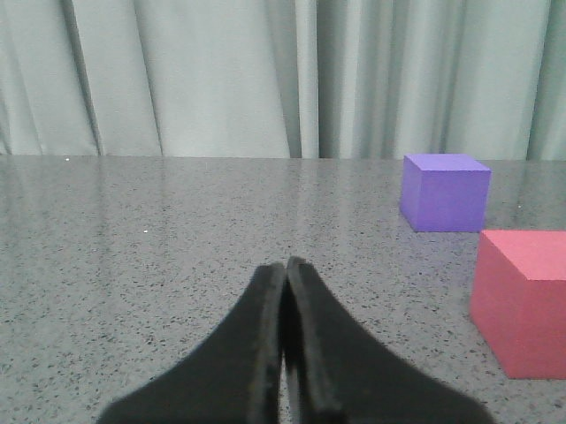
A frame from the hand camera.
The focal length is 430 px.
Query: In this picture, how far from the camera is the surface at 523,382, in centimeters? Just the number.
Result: 22.5
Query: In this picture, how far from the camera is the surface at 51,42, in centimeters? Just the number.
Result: 60.8
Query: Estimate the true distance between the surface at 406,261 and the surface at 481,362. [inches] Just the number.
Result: 4.6
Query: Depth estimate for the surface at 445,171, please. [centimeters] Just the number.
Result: 38.2
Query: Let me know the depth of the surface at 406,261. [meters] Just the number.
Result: 0.348
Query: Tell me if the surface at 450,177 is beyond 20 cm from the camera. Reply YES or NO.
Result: YES.
